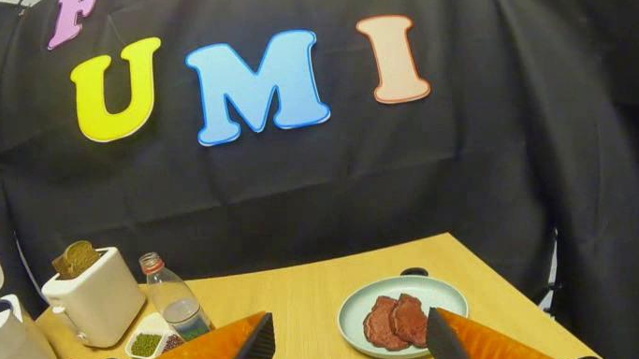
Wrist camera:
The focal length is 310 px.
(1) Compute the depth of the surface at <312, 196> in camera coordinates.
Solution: 73.1 centimeters.
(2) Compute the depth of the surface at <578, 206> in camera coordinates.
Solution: 49.2 centimeters.
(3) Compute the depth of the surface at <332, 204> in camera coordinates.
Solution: 73.3 centimeters.
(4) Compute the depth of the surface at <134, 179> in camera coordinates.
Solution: 71.8 centimeters.
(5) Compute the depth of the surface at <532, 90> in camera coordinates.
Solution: 56.5 centimeters.
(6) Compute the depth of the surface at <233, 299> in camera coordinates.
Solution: 55.2 centimeters.
